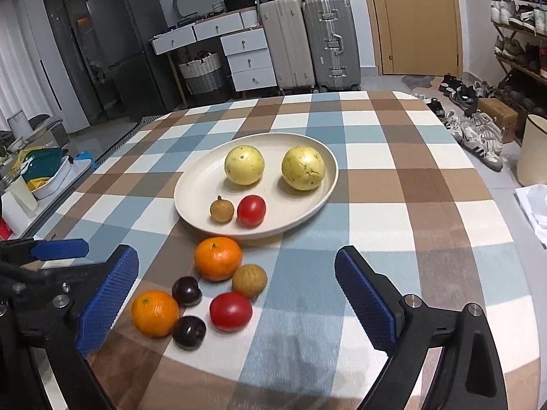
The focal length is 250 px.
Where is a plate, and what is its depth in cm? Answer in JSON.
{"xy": [276, 211], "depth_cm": 26.8}
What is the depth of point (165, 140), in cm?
54.4
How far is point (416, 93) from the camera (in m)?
1.537
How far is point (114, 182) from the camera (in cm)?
43.9
